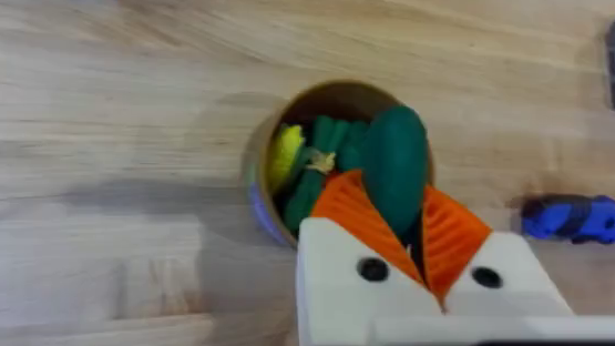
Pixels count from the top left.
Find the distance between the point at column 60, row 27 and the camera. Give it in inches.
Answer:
13.0
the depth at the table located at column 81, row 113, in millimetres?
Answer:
326
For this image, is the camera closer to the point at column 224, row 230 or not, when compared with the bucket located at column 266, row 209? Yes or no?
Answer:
No
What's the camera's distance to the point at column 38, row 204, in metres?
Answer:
0.305
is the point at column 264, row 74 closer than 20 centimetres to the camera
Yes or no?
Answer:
No
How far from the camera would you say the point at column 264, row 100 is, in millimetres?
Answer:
386
